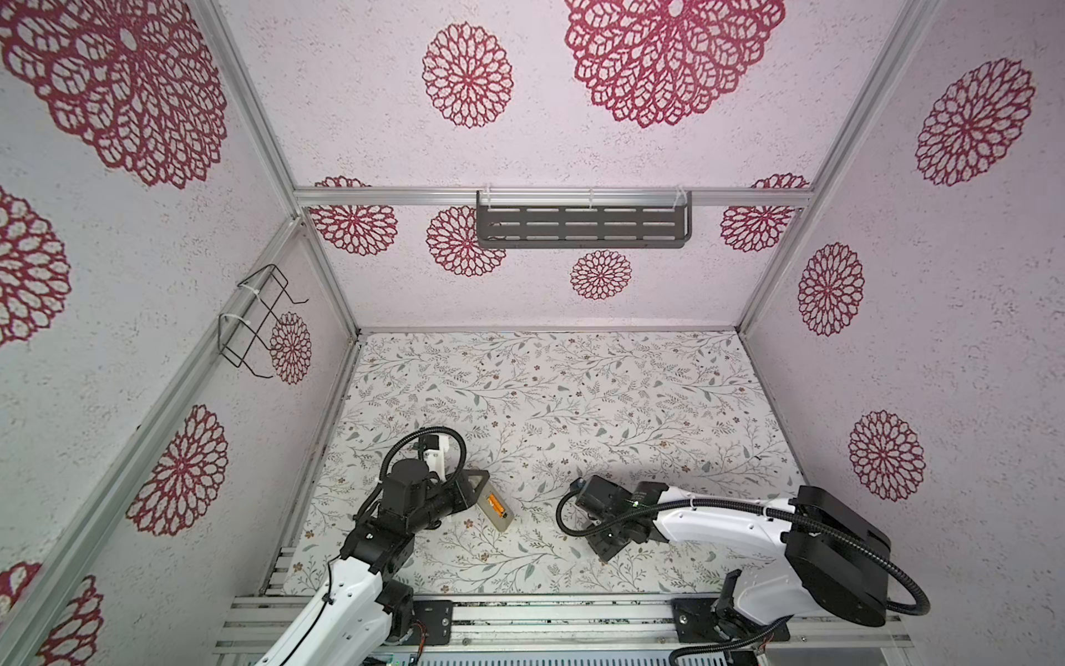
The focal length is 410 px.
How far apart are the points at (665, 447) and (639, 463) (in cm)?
8.1
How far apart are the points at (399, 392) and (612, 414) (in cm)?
56.1
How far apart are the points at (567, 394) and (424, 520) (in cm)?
53.5
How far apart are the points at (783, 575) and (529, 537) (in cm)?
46.4
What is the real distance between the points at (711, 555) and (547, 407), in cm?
48.4
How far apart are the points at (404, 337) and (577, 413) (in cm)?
56.1
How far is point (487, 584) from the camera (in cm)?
79.9
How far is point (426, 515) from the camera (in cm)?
66.6
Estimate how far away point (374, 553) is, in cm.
57.0
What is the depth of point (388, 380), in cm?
111.8
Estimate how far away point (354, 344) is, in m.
1.248
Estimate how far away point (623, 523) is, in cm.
63.3
